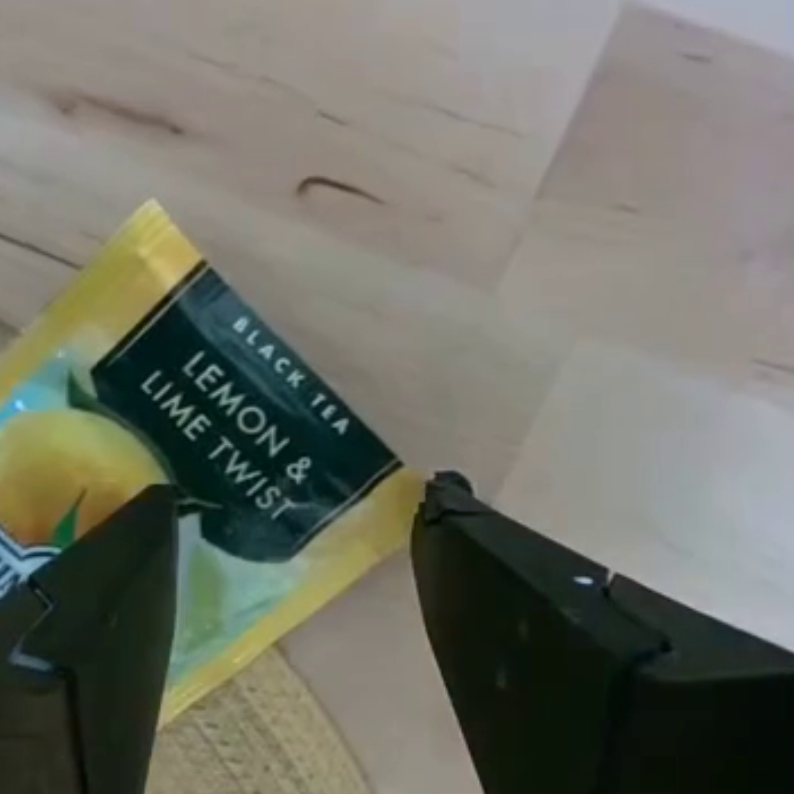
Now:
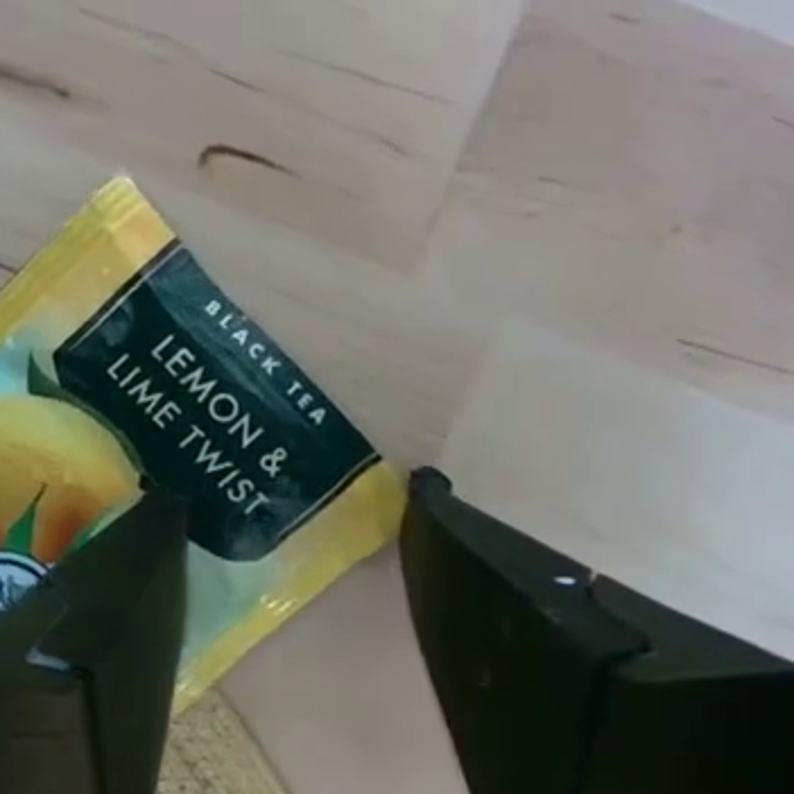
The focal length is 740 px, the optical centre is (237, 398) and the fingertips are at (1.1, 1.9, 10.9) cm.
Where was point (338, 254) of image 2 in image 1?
[421, 275]
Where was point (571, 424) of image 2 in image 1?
[638, 433]
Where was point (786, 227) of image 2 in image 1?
out of view
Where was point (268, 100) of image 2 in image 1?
[360, 136]
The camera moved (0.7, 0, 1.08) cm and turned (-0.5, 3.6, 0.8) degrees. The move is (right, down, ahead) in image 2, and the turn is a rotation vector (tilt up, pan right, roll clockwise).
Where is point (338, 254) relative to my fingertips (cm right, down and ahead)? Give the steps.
In image 1: (421, 275)
Lens distortion: small
Corrected for the turn = (421, 275) rotated by (0.5, -3.6, -0.8) degrees = (371, 268)
Shift in x = 371 - 338 = 33 px
Pixels from centre = 371 - 237 = 134 px
Depth = (focal length * move right - pixels from centre * move ahead) / shift = (740 * 0.7 - 134 * 1.08) / 33 = (518 - 144.72) / 33 = 373.28 / 33 = 11.3 cm
Right of the camera = (x - centre x) * depth / focal length = (338 - 237) * 11.3 / 740 = 1.5 cm
Down from the camera = (y - centre y) * depth / focal length = (254 - 398) * 11.3 / 740 = -2.2 cm
From the fingertips = (right, down, depth) - fingertips = (1.5, -2.2, 11.3) - (1.1, 1.9, 10.9) = (0.4, -4.1, 0.4) cm
Would the fingertips close on that exact spot? no
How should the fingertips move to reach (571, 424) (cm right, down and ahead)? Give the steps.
In image 1: (638, 433)
Lens distortion: small, but the shift is too small to rely on once the turn is undone
Depth ≈ 10.8 cm
Right of the camera = (x - centre x) * depth / focal length = (571 - 237) * 10.8 / 740 = 4.9 cm
Down from the camera = (y - centre y) * depth / focal length = (424 - 398) * 10.8 / 740 = 0.4 cm
From the fingertips = (right, down, depth) - fingertips = (4.9, 0.4, 10.8) - (1.1, 1.9, 10.9) = (3.8, -1.5, -0.1) cm
Would the fingertips close on that exact spot? maybe
